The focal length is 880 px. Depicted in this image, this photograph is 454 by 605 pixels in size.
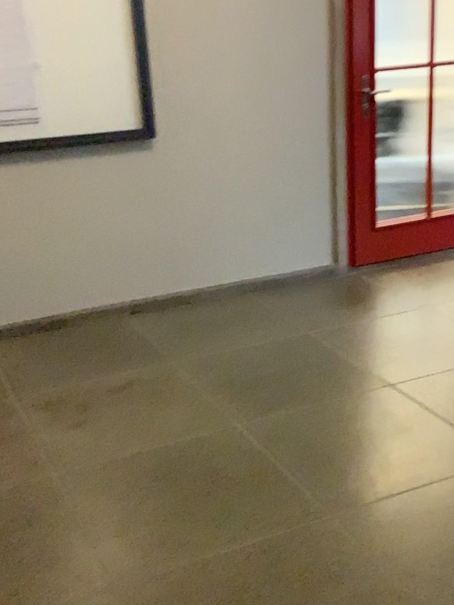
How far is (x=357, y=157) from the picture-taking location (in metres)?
4.74

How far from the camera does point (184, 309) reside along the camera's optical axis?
4434 mm

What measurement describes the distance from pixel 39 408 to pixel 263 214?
1.73 m

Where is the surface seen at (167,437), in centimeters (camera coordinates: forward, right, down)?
(319, -21, 49)

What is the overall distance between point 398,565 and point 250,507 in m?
0.53

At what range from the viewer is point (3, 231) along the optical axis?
413 cm

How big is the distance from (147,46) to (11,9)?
0.63m

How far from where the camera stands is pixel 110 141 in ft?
13.7

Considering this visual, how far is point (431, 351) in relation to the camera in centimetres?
377

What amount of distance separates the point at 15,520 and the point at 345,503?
101 centimetres

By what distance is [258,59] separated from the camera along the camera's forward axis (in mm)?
4389

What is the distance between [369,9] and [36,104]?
1842 mm

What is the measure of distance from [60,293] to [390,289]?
1.70m

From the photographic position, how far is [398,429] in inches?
123

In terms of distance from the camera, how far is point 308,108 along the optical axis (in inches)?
180

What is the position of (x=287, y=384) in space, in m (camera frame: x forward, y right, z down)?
(3.56, 0.25, 0.33)

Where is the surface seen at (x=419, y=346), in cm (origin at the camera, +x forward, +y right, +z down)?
(383, 85, 20)

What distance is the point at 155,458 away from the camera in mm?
3047
